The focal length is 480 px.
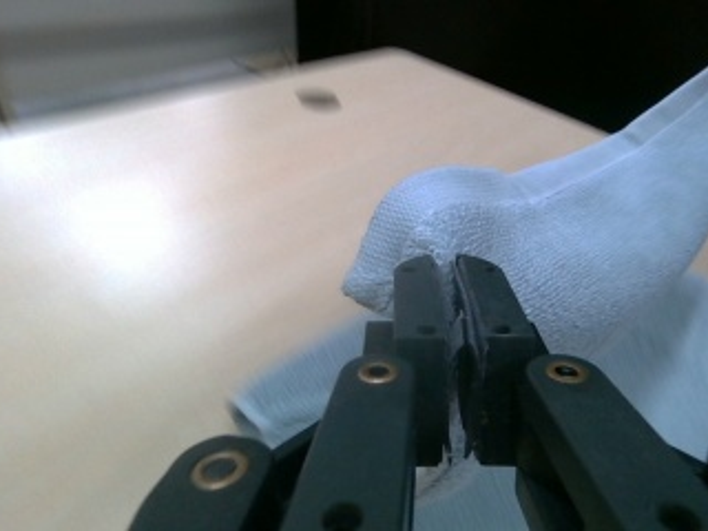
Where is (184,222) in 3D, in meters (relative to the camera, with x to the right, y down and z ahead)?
(-0.128, -0.033, 0.379)

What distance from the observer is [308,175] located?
448 mm

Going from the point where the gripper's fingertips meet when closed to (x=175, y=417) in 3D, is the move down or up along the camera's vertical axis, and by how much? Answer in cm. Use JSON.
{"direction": "down", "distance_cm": 7.1}

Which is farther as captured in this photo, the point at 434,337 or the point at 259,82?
the point at 259,82

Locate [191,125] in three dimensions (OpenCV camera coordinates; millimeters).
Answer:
(-162, -141, 499)

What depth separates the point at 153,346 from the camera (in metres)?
0.290

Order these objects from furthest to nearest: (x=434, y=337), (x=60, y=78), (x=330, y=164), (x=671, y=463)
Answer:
(x=60, y=78)
(x=330, y=164)
(x=434, y=337)
(x=671, y=463)

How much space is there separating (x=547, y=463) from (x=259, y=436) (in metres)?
0.210

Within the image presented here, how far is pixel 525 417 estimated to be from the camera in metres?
0.069

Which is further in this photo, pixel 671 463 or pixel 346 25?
pixel 346 25

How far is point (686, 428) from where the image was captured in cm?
27.1

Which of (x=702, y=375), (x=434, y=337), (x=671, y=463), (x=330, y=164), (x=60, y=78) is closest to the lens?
(x=671, y=463)

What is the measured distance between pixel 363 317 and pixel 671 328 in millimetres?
229

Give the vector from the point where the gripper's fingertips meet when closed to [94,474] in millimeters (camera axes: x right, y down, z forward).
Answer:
(-140, 89, 121)

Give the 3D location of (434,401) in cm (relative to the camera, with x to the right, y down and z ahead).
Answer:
(1.3, 2.2, 7.8)

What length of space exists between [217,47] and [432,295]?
1.940 metres

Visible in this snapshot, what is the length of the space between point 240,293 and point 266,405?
9.0cm

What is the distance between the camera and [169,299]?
0.318 metres

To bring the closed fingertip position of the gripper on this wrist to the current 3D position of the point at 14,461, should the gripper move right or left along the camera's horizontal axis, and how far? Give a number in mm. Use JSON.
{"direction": "left", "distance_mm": 175}

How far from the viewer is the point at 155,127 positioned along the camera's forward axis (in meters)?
0.485

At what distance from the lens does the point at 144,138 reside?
468mm

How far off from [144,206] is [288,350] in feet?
0.595

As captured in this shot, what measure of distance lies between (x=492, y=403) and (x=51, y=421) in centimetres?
25.0

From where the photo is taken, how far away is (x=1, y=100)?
1357mm

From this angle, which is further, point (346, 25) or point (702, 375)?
point (346, 25)

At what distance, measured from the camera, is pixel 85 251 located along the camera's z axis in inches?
13.52

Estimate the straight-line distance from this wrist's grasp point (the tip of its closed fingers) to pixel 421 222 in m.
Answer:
0.020
